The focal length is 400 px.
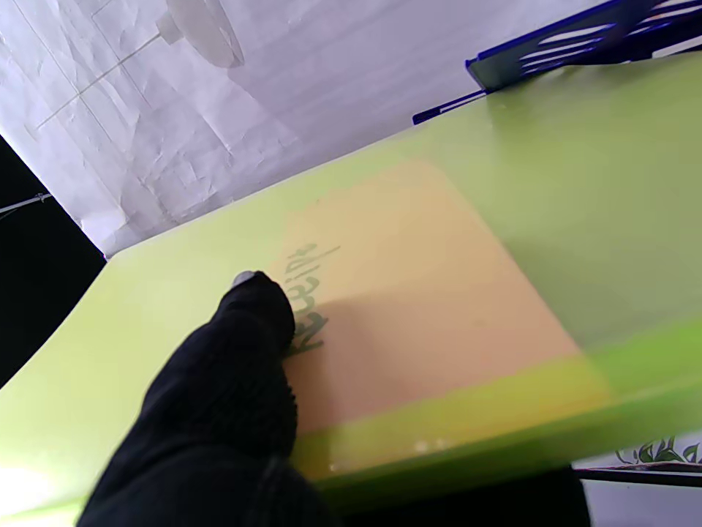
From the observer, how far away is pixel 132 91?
22.11 inches

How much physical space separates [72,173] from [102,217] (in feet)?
0.302

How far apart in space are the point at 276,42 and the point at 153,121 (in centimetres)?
22.8

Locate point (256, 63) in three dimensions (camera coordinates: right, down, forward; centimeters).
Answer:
(-12.3, -25.7, 51.6)

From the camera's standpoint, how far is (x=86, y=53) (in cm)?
54.2

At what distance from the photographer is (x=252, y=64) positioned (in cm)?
51.7

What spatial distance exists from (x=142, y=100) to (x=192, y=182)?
0.440 feet

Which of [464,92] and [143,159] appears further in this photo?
[143,159]

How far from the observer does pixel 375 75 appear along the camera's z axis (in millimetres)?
514

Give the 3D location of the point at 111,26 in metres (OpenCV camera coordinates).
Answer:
(-0.317, -0.313, 0.514)

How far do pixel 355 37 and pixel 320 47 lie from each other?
4.4cm

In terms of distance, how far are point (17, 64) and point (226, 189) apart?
36.7 centimetres

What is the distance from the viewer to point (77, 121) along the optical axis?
615mm

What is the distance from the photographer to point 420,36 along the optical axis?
0.484 m

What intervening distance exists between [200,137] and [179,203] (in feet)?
0.437

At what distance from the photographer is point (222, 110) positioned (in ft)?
1.829

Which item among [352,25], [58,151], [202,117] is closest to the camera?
[352,25]

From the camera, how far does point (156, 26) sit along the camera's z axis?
0.505 m

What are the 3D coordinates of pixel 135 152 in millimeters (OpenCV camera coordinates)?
(-345, -177, 621)

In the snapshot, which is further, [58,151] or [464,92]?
[58,151]

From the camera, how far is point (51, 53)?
1.821ft

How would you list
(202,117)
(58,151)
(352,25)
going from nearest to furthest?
(352,25)
(202,117)
(58,151)
